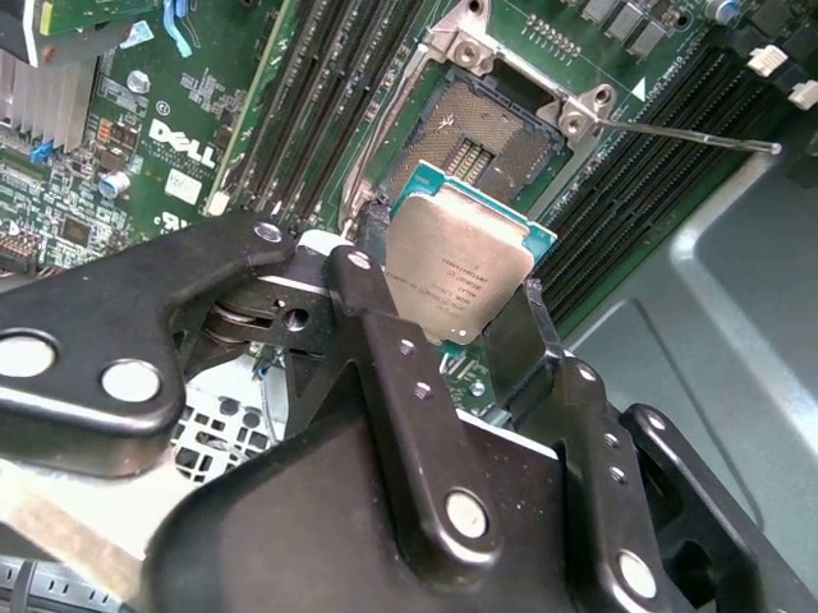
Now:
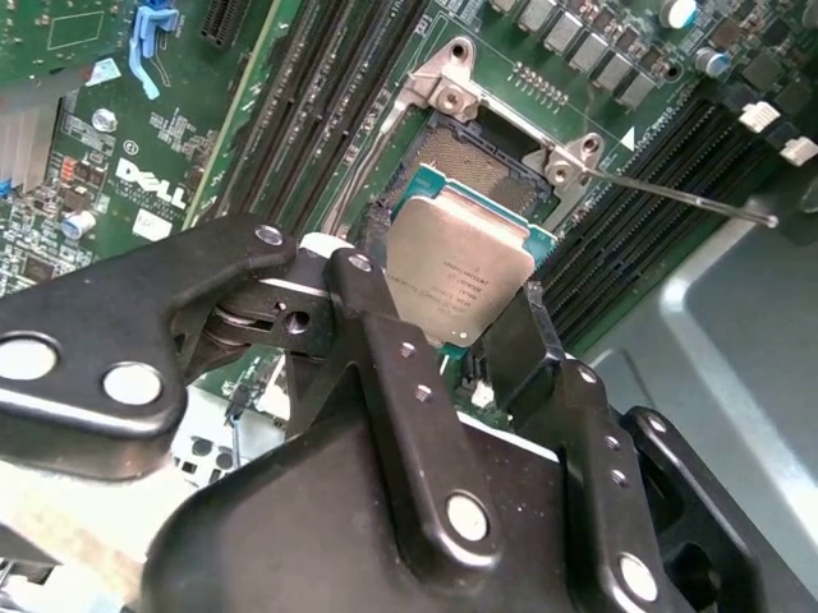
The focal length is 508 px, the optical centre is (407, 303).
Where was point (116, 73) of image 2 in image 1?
[150, 35]
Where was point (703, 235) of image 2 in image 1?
[713, 185]
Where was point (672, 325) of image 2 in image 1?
[683, 272]
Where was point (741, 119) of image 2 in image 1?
[750, 64]
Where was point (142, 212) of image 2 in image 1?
[173, 172]
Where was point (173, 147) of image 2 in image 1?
[203, 107]
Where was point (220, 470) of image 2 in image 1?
[246, 429]
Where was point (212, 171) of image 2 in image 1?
[242, 127]
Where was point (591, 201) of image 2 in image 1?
[603, 152]
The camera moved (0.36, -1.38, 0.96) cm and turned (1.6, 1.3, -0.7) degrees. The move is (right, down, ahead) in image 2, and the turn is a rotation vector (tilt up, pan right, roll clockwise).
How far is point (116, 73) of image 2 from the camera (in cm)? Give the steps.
Same point in image 1: (150, 35)
Lens distortion: small
Corrected for the turn = (150, 35) rotated by (-1.6, -1.3, 0.7) degrees = (142, 47)
Parallax in x = 142 − 116 = 26 px
Pixels from centre = 142 − 407 = -265 px
Depth = (focal length × move right − pixels from centre × move ahead) / parallax = (508 × 0.36 − (-265) × 0.96) / 26 = (182.88 − (-254.4)) / 26 = 437.28 / 26 = 16.8 cm
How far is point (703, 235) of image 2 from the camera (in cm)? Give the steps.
Same point in image 1: (713, 185)
Lens distortion: small
Corrected for the turn = (713, 185) rotated by (-1.6, -1.3, 0.7) degrees = (697, 205)
Parallax in y = 205 − 235 = -30 px
Pixels from centre = 205 − 303 = -98 px
Depth = (focal length × move down − pixels from centre × move ahead) / parallax = (508 × (-1.38) − (-98) × 0.96) / (-30) = (-701.04 − (-94.08)) / (-30) = -606.96 / (-30) = 20.2 cm
